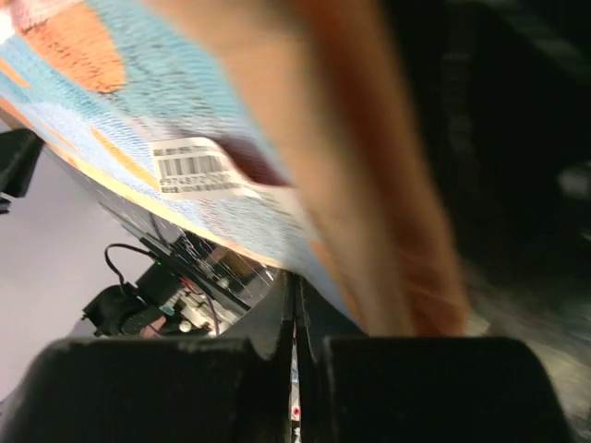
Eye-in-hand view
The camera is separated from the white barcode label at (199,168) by 0.092 m.
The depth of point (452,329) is 0.079 m.
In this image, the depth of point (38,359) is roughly 0.033 m.
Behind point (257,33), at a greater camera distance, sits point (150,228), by 0.516 m.
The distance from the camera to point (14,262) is 0.725 m.
